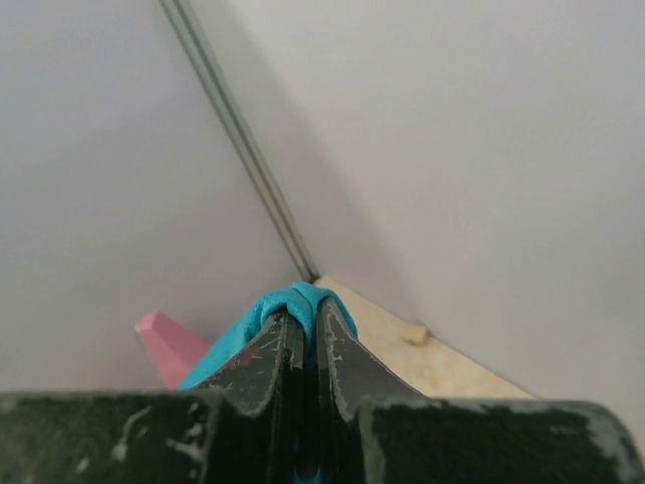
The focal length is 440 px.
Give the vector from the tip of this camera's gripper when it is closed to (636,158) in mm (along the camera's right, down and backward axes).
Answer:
(225, -80, -154)

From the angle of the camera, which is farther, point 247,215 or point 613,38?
point 247,215

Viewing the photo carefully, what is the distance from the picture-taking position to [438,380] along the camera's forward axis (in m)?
0.648

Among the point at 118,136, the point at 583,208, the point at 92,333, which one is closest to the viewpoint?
the point at 583,208

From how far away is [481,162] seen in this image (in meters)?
0.414

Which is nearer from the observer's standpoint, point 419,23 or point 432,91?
point 419,23

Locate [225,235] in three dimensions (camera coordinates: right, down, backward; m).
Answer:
(-0.183, -0.012, -0.821)

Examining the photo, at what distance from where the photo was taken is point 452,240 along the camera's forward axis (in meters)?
0.522

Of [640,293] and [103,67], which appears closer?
[640,293]

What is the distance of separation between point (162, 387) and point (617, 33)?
33.67 inches

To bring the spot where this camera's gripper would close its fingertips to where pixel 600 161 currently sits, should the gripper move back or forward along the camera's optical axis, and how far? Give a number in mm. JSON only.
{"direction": "forward", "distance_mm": 175}

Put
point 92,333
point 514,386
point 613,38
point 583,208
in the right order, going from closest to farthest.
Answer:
point 613,38, point 583,208, point 514,386, point 92,333

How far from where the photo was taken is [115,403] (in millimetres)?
33

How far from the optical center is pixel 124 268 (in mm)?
725

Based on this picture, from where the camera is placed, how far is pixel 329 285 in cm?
90.0

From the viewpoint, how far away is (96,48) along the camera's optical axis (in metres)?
0.606

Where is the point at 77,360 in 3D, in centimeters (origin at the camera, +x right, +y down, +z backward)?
(-41.2, 19.9, -72.5)

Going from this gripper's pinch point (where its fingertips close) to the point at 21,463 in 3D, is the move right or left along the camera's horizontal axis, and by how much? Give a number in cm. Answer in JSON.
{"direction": "left", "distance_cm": 1.7}

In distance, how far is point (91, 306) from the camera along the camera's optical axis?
71.1 cm

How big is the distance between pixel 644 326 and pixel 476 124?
23.3 cm

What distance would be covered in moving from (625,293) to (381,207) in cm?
30.1

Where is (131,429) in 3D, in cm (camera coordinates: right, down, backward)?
(-1.4, 1.4, -3.1)

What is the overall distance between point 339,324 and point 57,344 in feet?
2.436

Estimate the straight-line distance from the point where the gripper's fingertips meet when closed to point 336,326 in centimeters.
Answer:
3.8

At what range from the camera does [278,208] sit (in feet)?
2.794

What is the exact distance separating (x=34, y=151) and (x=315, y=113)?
39.5 centimetres

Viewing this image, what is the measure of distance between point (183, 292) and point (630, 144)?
710 millimetres
